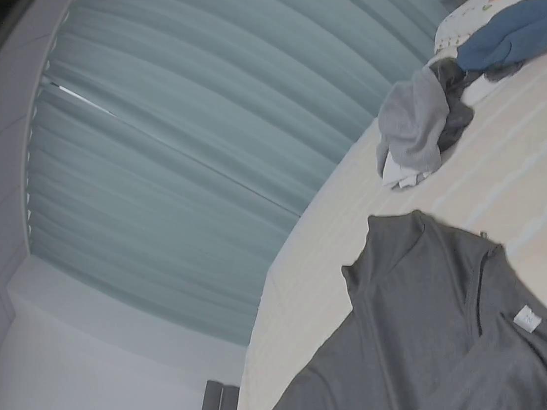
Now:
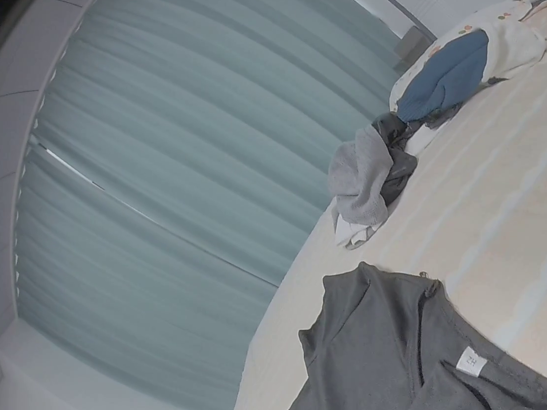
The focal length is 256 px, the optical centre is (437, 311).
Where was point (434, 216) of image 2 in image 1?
[496, 179]
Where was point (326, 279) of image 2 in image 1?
[371, 218]
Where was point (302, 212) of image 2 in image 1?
[327, 138]
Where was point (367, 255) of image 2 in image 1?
[419, 202]
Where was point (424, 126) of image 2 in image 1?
[482, 77]
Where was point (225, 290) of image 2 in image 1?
[245, 215]
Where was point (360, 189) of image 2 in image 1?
[417, 135]
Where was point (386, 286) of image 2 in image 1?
[446, 239]
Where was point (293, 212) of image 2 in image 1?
[317, 138]
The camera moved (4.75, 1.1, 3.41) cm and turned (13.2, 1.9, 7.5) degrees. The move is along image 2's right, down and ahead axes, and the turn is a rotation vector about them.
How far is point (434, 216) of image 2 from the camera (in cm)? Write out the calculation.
Match in image 1: (496, 179)
Lens distortion: too large to triangulate
Depth by eye ≈ 28.4 cm
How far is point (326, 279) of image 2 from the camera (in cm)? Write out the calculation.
Match in image 1: (371, 218)
Lens distortion: too large to triangulate
Depth by eye ≈ 42.7 cm
